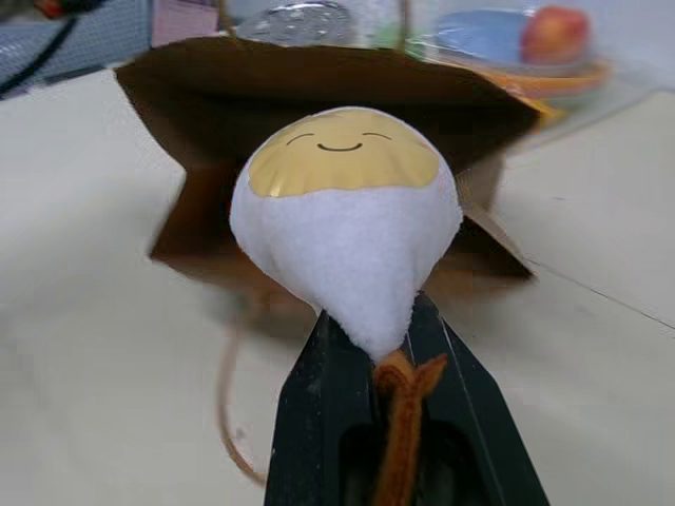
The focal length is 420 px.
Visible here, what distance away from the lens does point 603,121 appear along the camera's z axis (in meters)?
0.458

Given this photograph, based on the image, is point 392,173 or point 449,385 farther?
point 392,173

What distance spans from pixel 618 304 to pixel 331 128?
0.853 feet

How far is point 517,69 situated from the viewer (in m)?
0.444

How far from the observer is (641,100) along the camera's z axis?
0.488 meters

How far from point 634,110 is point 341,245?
1.798 feet

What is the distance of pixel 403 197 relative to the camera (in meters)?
0.088

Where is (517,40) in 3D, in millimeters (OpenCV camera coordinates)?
(216, -248, 481)

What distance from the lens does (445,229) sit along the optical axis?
96mm

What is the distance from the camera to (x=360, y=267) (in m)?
0.074

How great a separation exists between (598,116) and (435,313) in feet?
1.672

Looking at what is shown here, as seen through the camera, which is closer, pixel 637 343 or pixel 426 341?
pixel 426 341

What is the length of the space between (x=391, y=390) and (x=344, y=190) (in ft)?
0.139

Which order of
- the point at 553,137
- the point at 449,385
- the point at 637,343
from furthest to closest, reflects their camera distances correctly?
1. the point at 553,137
2. the point at 637,343
3. the point at 449,385

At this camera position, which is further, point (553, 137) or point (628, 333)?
point (553, 137)

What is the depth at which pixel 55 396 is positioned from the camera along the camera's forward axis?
9.76 inches

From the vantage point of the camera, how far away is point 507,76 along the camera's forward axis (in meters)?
0.436

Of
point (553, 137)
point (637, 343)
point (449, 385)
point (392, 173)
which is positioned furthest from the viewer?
point (553, 137)

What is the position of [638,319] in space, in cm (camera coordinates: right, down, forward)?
(19.7, 4.3, 26.5)

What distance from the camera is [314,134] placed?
11.1cm

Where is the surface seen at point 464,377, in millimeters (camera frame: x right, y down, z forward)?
(20, 19, 64)

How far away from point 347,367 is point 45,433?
0.817 feet

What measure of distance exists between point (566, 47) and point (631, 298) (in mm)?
327
